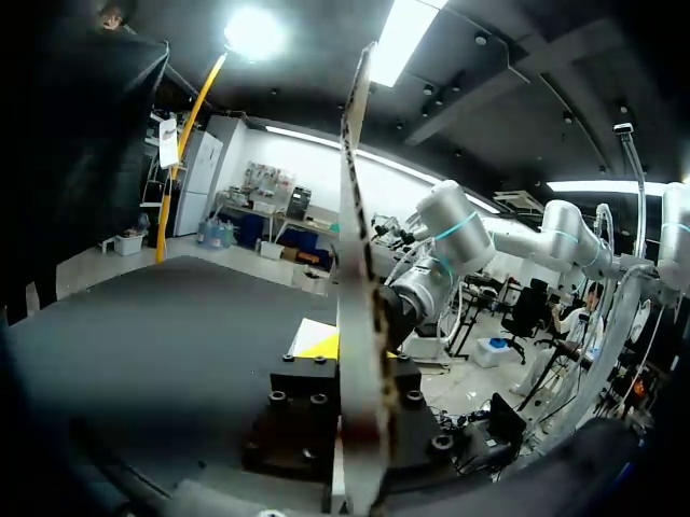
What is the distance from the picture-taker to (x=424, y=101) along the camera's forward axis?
292.9 cm

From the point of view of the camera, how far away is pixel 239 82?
307.8 cm

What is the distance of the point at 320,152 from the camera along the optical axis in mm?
4536

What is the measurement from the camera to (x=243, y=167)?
4.443 m

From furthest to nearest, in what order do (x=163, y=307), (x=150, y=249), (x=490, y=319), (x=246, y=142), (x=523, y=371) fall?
(x=246, y=142) > (x=490, y=319) > (x=150, y=249) > (x=523, y=371) > (x=163, y=307)

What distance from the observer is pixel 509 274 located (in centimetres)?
465.9

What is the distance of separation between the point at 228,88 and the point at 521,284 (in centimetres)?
816.7

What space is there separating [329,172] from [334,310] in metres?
4.356

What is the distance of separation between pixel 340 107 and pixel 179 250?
150.25 inches

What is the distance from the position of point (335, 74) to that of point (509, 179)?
4.602m

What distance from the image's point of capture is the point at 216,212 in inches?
157.41

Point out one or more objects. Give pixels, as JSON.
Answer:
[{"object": "lid panel", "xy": [358, 214]}]

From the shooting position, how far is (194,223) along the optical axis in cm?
363.1

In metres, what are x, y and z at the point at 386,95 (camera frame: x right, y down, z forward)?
(0.655, -2.595, 3.063)

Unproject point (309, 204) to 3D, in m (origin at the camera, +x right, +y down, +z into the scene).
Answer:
(-0.758, -1.004, 4.592)

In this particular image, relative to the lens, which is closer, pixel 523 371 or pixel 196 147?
pixel 523 371

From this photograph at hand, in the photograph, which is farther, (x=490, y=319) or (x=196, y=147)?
(x=490, y=319)

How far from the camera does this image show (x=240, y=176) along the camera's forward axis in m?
4.451
